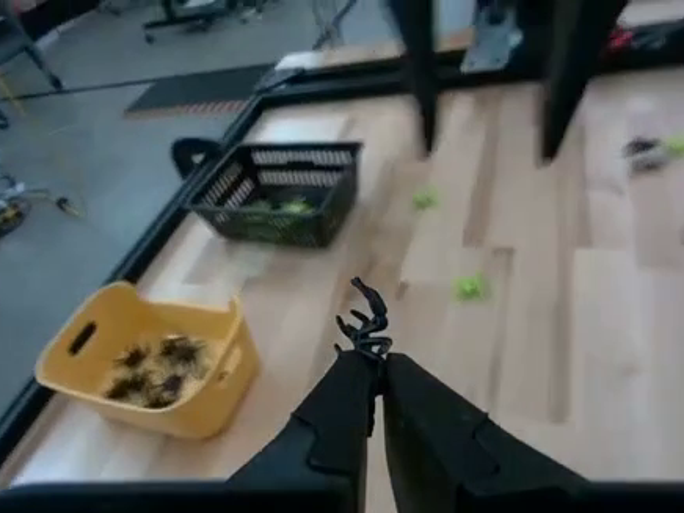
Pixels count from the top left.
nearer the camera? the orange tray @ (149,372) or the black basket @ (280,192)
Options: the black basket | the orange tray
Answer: the orange tray
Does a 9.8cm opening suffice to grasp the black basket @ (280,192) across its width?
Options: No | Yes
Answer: No
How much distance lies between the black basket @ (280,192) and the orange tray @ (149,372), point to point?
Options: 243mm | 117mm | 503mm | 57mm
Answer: 243mm
